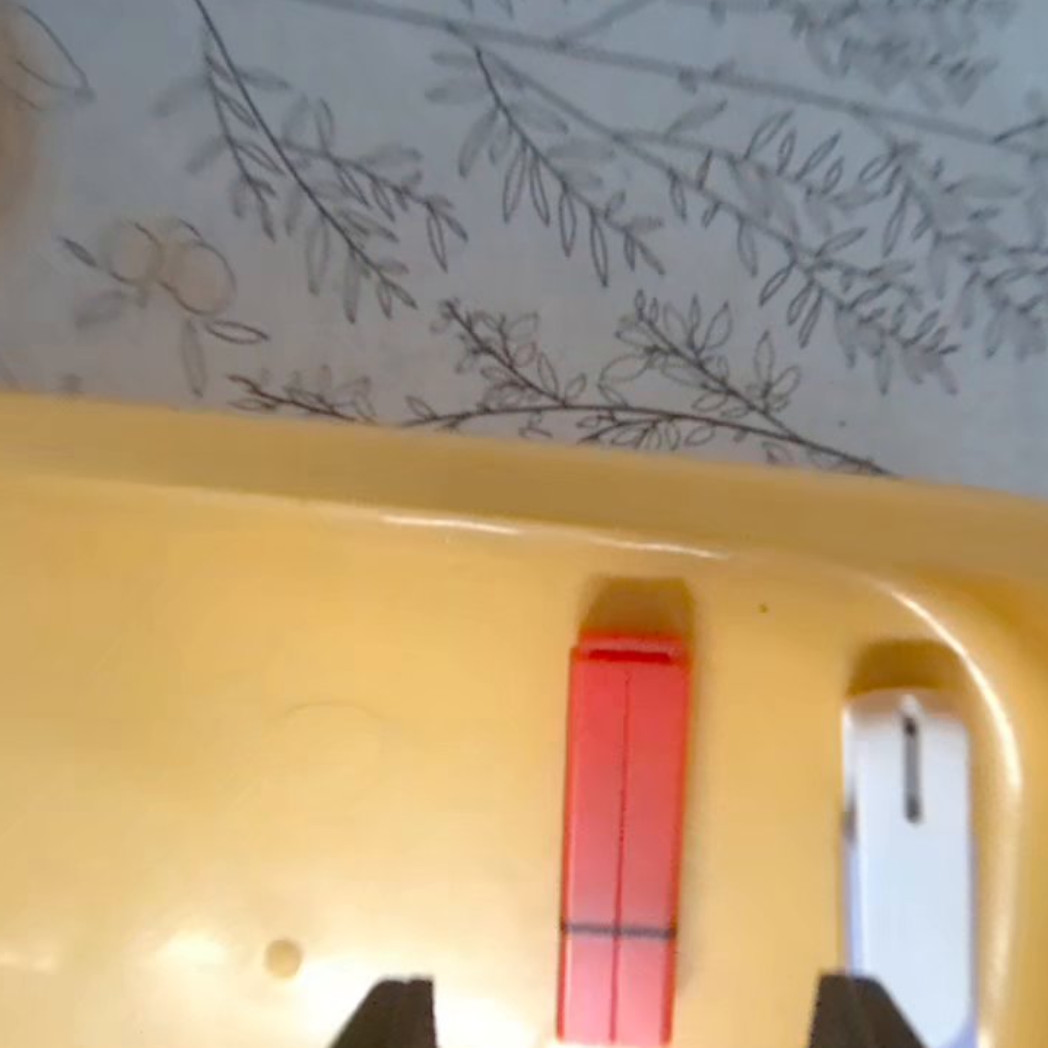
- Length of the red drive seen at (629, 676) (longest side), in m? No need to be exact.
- 0.06 m
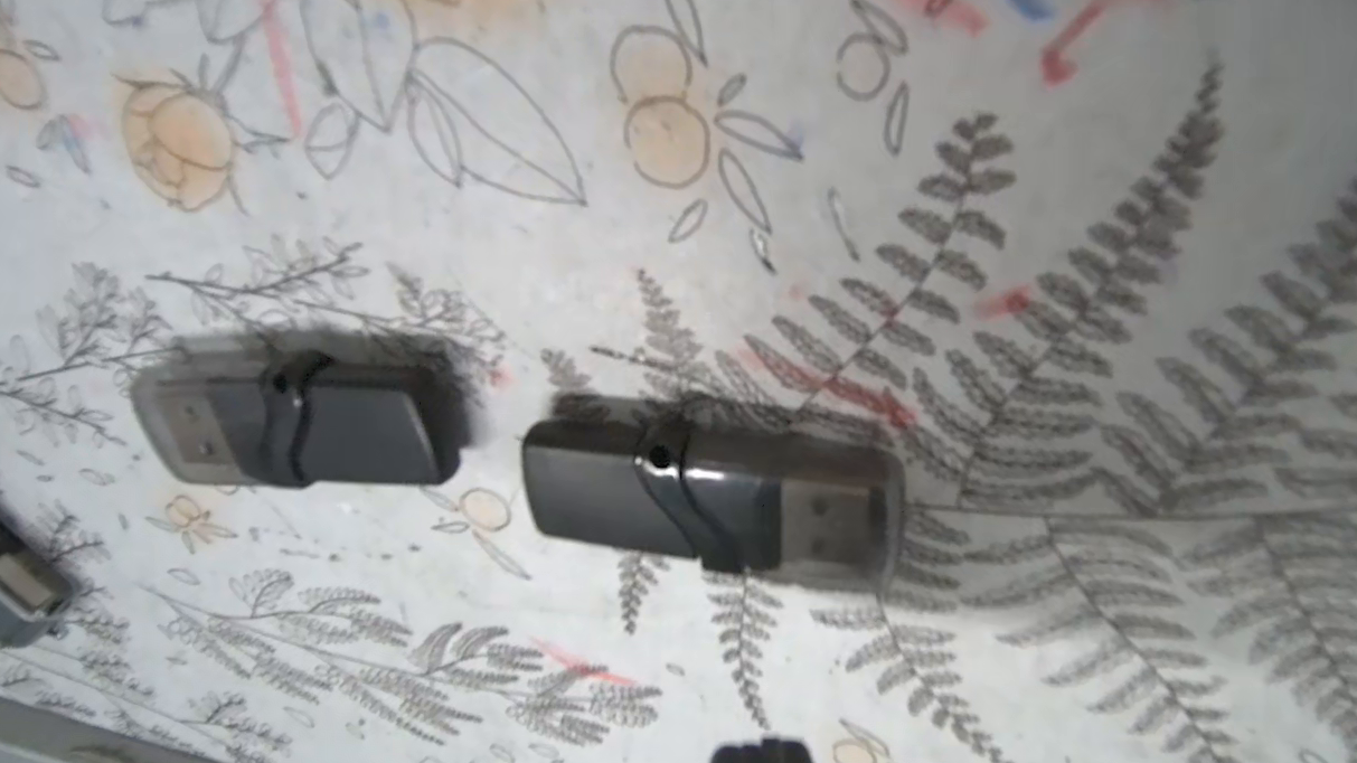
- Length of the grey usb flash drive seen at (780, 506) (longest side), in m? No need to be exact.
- 0.05 m
